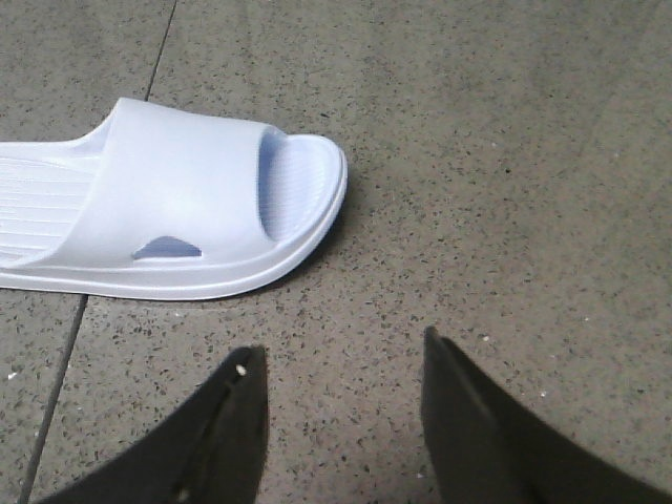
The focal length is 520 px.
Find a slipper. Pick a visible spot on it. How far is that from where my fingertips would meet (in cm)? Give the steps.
Where the fingertips would meet: at (345, 381), depth ≈ 11.7 cm
Slipper: at (169, 204), depth ≈ 24.5 cm
Forward = object depth - fingertip depth = 24.5 - 11.7 = 12.8 cm
Right of the fingertips ≈ -8.0 cm
Down from the fingertips ≈ -4.9 cm
Distance = √(forward² + right² + down²) = √(12.8² + (-8.0)² + (-4.9)²) = 15.9 cm
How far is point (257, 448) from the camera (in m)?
0.103
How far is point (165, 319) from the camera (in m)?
0.259
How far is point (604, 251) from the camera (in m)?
0.286
